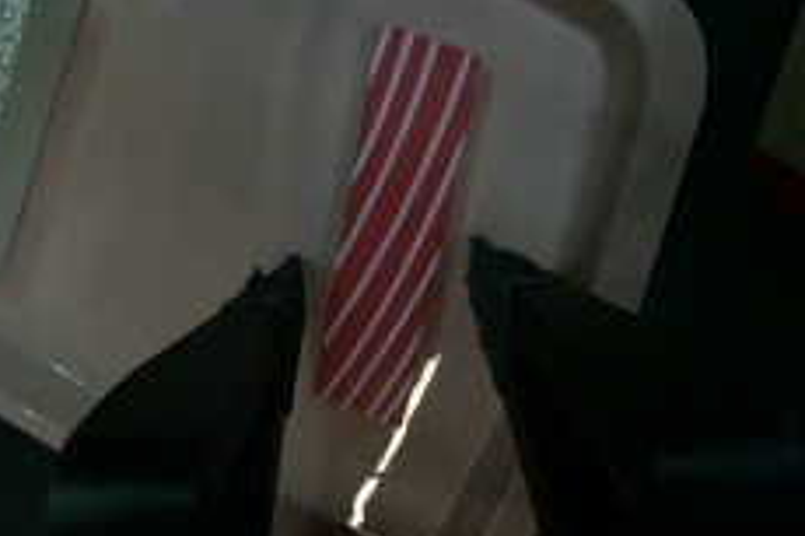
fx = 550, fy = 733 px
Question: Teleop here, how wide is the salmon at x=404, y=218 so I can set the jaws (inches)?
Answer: It measures about 1.0 in.

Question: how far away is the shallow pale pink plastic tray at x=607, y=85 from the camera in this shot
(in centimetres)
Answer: The depth is 14.2 cm.

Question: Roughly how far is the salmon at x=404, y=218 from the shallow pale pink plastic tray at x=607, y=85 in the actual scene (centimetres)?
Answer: approx 5.8 cm

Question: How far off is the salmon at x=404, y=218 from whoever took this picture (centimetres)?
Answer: 14.8 cm, roughly.

